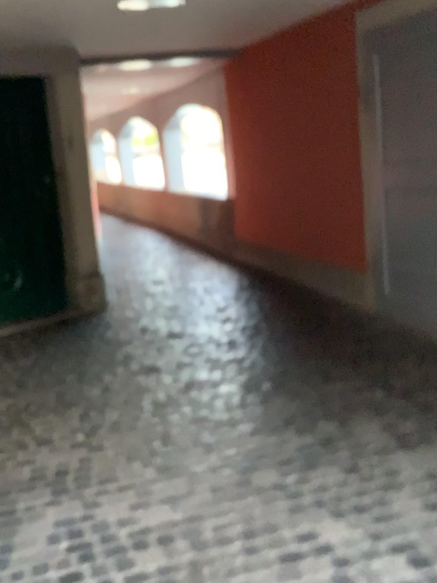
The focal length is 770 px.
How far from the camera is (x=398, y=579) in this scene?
2.38 m

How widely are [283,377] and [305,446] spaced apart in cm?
98

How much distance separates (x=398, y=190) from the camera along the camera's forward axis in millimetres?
4868

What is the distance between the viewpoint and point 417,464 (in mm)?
3161

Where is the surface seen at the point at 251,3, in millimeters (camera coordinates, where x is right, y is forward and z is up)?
(194, 4578, 1698)

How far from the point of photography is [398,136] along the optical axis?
15.7 feet

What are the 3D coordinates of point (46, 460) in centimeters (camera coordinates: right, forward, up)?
(-76, 339, -74)

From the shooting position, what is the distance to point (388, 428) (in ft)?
11.7

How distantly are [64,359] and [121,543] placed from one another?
7.62 feet

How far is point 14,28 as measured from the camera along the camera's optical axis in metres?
4.59

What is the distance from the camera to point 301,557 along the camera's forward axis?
8.29 feet

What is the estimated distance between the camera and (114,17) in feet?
15.1

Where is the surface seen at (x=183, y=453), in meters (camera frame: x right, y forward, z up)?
(-0.16, 3.40, -0.71)

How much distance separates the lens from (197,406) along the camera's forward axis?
157 inches
